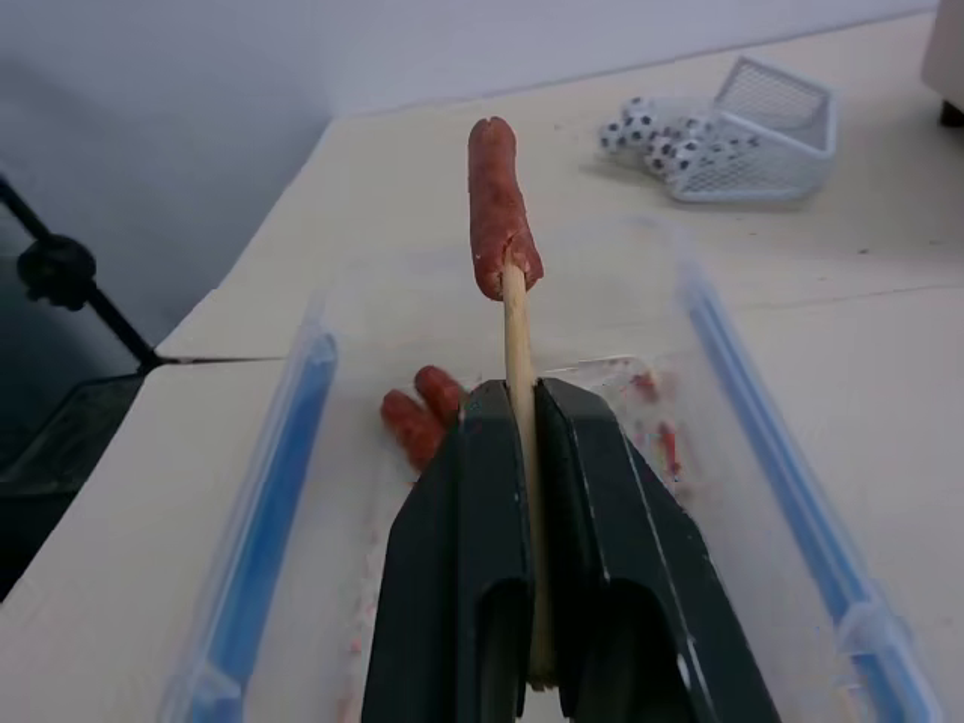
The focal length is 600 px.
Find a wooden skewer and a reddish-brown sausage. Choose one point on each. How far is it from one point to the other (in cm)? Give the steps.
Wooden skewer: pixel (515, 339), depth ≈ 10.2 cm
Reddish-brown sausage: pixel (496, 208), depth ≈ 13.4 cm
Difference across the image ≈ 3.1 cm
Depth difference = 13.4 - 10.2 = 3.2 cm
Total distance = √(difference across the image² + depth difference²) = √(3.1² + 3.2²) = 4.5 cm
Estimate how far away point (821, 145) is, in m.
0.315
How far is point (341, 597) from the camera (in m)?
0.201
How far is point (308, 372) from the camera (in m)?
0.286
